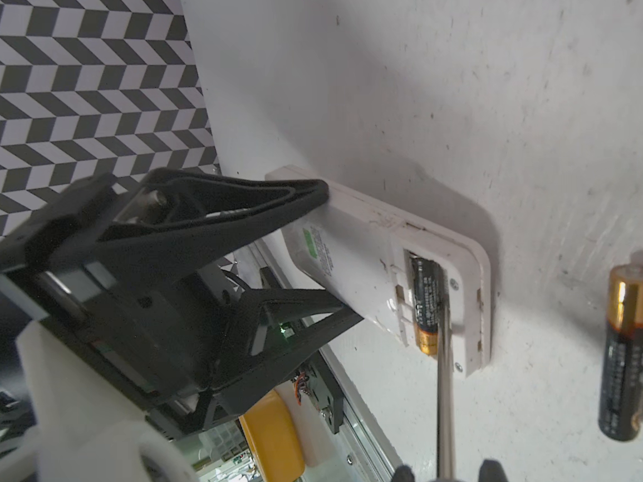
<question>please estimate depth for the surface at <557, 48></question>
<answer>Approx. 0.08 m.</answer>
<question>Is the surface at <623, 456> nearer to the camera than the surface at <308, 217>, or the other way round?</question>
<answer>The surface at <623, 456>.</answer>
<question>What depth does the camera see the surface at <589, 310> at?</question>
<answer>Approx. 0.08 m.</answer>
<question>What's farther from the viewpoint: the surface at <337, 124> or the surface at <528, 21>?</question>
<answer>The surface at <337, 124>.</answer>
